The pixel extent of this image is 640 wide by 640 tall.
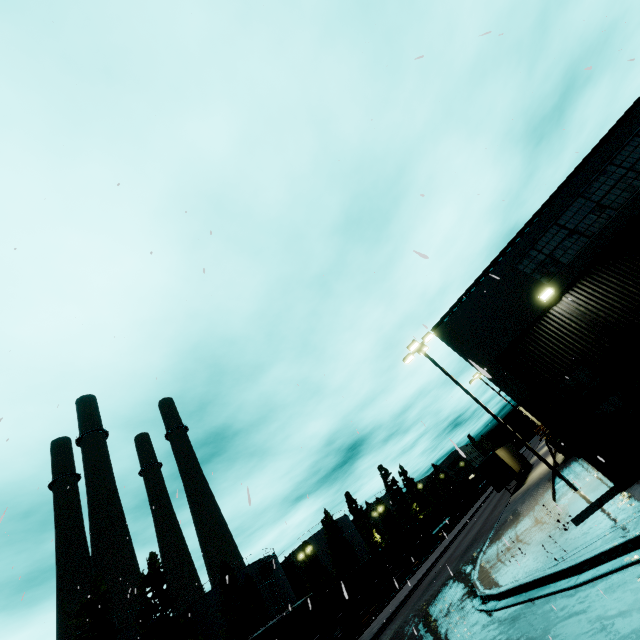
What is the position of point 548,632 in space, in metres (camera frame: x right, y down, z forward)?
(5.12, 7.01, 7.18)

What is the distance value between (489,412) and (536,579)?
8538 mm

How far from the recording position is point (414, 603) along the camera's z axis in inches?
922

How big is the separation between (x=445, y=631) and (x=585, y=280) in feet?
48.5

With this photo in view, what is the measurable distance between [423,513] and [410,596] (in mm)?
54590

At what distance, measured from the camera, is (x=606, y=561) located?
7559 mm

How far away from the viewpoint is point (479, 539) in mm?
25281

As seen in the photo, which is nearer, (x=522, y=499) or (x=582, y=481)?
(x=582, y=481)

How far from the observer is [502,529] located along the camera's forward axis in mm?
19375

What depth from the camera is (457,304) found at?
13.9m

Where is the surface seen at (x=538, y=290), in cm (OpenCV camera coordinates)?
(847, -114, 1241)

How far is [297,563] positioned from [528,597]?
61.4 m

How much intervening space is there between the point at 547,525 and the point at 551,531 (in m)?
1.38

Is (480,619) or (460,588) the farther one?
(460,588)

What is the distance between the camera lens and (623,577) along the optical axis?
22.1 ft

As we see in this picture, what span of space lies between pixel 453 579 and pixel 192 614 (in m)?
39.1

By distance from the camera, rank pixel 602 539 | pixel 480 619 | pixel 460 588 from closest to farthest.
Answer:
pixel 602 539, pixel 480 619, pixel 460 588

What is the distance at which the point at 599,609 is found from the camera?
21.2ft

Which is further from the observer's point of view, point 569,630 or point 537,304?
point 537,304

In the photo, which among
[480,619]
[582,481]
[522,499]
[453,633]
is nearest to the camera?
[480,619]

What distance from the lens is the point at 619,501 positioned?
30.9 feet

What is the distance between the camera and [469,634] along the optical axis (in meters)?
10.7

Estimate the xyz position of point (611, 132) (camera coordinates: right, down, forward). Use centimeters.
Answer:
(1097, -705, 1204)
